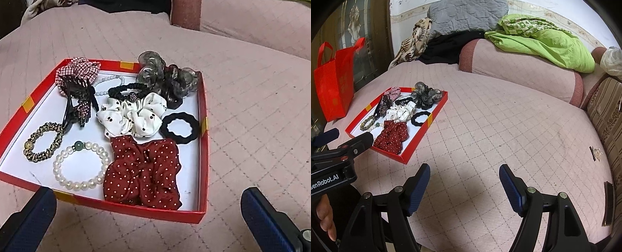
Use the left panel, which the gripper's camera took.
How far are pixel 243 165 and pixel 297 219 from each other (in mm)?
104

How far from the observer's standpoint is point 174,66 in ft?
1.134

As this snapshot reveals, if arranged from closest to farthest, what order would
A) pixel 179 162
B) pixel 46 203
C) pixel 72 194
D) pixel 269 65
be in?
pixel 46 203, pixel 72 194, pixel 179 162, pixel 269 65

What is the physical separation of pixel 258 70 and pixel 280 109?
134 mm

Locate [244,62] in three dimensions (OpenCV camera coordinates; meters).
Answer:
(0.214, -0.153, 0.479)

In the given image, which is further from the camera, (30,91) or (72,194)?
(30,91)

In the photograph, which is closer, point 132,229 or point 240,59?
point 132,229

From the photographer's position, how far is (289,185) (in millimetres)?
246

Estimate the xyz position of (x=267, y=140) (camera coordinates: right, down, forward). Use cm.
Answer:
(17.3, 2.2, 30.6)

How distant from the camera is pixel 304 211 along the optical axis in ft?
0.708

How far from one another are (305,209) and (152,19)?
65.4 cm

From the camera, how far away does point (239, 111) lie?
0.350 meters

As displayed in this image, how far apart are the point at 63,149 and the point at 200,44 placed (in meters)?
0.435

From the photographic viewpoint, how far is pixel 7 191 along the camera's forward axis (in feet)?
0.708

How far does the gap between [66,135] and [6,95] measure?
0.192m

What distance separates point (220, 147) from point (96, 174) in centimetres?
16.6

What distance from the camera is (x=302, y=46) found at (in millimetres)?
564

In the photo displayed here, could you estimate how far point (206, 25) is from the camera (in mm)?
629

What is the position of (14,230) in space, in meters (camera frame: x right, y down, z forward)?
(-0.054, 0.041, 0.065)

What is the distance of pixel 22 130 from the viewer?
0.281m

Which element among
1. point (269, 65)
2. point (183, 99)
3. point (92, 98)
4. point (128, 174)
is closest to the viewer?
point (128, 174)

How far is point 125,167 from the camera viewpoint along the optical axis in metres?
0.227

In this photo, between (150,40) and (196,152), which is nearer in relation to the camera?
(196,152)
